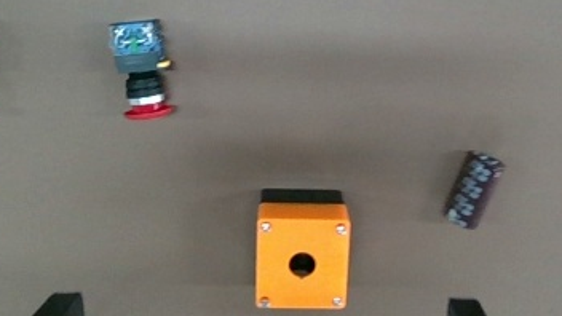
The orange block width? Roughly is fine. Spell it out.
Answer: Seven centimetres.
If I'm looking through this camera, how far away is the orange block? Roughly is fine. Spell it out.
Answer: Fifty centimetres.
